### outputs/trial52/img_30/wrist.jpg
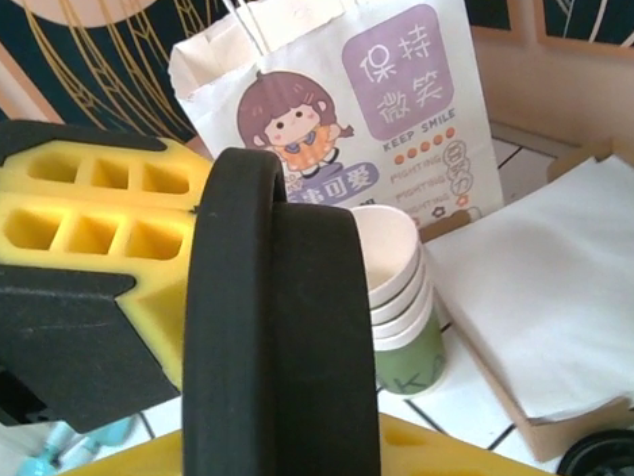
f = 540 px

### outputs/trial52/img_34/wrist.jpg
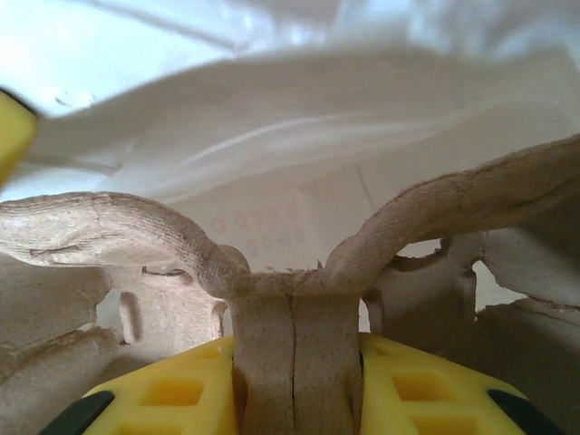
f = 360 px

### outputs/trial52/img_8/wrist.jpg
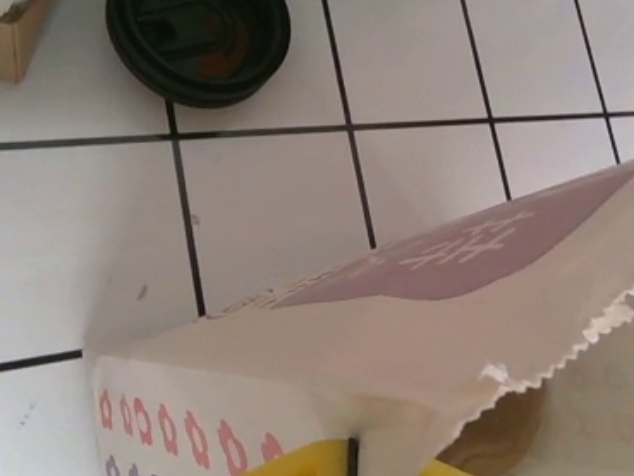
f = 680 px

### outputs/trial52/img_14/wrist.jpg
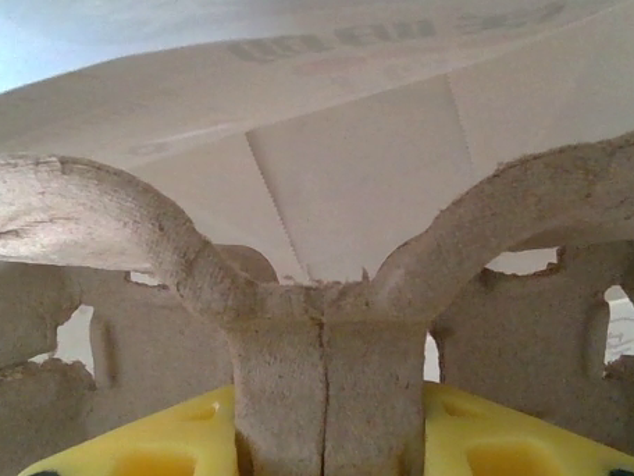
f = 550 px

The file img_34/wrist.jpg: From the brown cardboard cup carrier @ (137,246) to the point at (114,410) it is 1.5 inches.
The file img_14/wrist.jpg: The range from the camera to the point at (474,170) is 7.9 inches.
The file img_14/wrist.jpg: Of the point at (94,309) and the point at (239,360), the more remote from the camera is the point at (94,309).
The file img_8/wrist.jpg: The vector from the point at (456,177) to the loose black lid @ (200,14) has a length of 6.8 inches.
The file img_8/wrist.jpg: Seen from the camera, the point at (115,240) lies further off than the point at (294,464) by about 9.6 inches.
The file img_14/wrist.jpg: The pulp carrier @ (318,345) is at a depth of 2.8 inches.
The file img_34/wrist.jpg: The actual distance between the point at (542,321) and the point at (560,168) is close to 2.1 inches.
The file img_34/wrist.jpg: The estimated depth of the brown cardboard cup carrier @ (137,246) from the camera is 3.3 inches.
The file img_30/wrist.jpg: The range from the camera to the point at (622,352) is 14.6 inches.
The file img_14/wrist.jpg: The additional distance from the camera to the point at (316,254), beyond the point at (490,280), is 5.0 inches.
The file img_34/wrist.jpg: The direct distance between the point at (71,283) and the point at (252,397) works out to 2.6 inches.
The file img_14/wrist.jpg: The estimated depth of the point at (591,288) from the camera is 4.1 inches.
